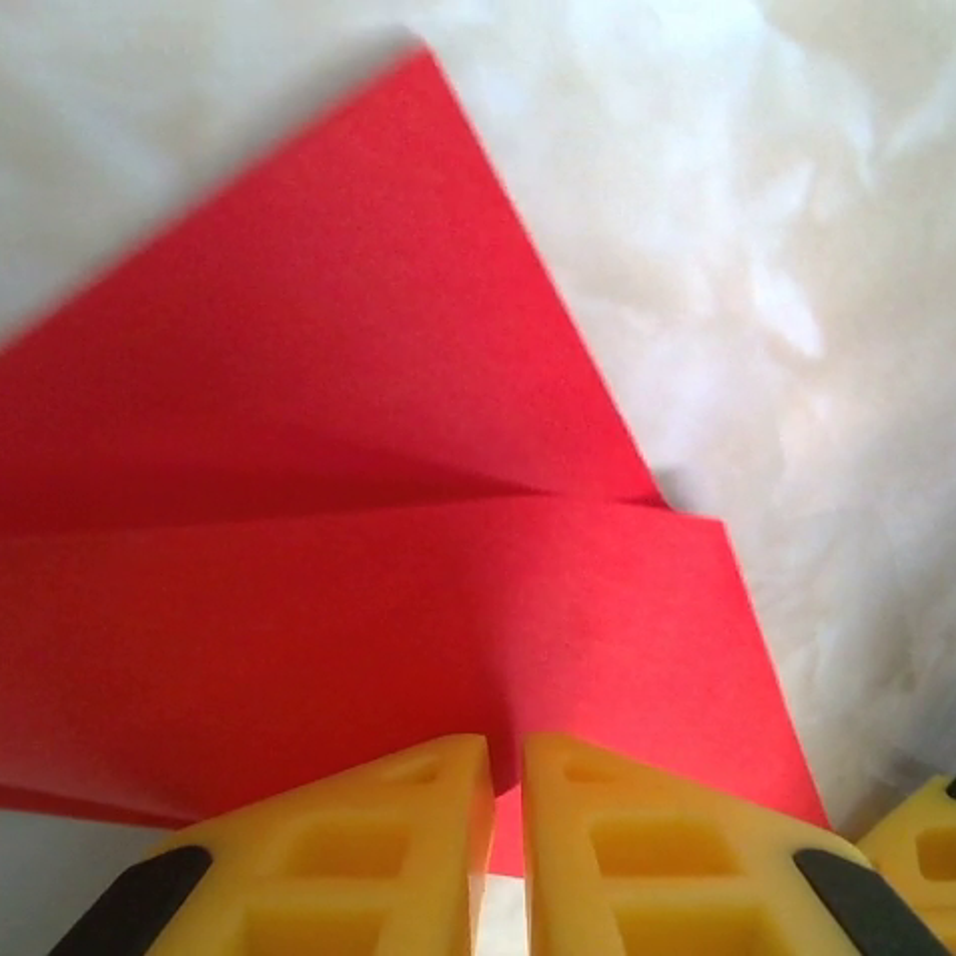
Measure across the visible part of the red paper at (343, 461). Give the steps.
True size ≈ 6.1 cm
Endpoints: (343, 767), (345, 107)
Size in pixels = √((345 - 343)² + (767 - 107)²) = 660 px
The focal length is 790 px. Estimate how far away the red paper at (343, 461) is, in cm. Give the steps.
Distance from the camera = focal length · true size / size in pixels = 790 · 6.1 / 660 = 7.3 cm
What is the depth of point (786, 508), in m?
0.114
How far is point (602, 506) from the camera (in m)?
0.090
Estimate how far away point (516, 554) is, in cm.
8.4
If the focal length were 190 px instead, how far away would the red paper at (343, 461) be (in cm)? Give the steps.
Distance from the camera = focal length · true size / size in pixels = 190 · 6.1 / 660 = 1.8 cm
